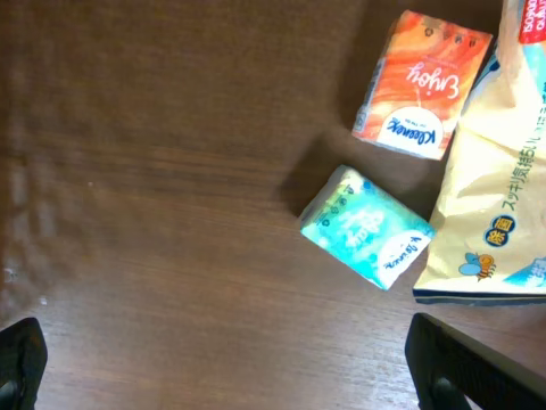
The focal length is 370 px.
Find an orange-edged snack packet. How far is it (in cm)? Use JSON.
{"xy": [428, 64], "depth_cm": 21.1}
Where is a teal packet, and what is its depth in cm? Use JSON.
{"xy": [357, 222], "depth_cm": 23.7}
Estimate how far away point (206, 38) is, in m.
0.244
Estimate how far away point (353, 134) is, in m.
0.233
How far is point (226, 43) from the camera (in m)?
0.244
